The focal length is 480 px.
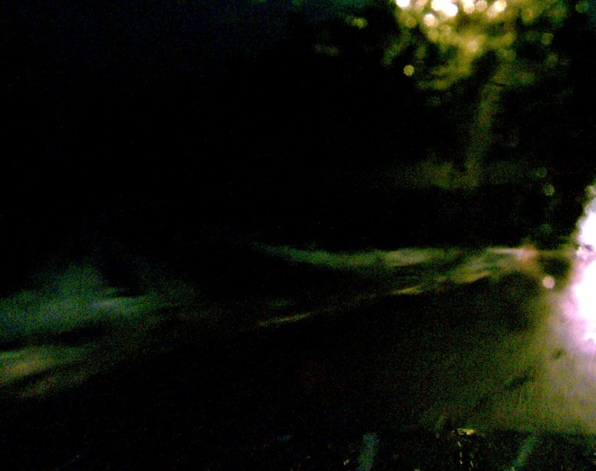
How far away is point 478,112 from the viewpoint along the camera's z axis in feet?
38.1

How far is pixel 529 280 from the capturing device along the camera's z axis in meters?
8.03

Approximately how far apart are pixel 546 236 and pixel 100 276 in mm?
11935

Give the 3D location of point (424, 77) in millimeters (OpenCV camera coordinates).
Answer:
(3993, -4903, 14274)

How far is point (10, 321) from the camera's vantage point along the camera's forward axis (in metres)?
6.45

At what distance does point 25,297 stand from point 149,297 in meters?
1.81

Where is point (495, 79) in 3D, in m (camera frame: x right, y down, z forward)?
(5.33, -4.15, 12.00)

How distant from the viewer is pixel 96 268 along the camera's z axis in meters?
12.3

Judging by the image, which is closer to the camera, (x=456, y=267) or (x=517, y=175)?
(x=456, y=267)

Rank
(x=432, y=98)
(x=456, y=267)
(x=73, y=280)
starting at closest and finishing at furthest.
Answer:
(x=456, y=267) → (x=73, y=280) → (x=432, y=98)

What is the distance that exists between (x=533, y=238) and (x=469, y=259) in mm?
4392

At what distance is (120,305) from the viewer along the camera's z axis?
838cm

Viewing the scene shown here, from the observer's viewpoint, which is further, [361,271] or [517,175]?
[517,175]

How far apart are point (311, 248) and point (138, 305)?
571 cm

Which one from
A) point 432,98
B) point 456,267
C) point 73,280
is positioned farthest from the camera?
point 432,98

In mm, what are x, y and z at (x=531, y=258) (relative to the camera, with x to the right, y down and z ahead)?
(4776, 477, 9263)

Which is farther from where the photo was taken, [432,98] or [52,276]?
[432,98]

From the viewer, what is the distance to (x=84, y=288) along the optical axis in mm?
9163

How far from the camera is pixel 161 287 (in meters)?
9.94

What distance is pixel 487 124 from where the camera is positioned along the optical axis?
11.9 meters

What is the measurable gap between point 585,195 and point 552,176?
224 cm

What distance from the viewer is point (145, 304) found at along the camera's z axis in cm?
816

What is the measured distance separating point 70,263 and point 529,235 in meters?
12.3
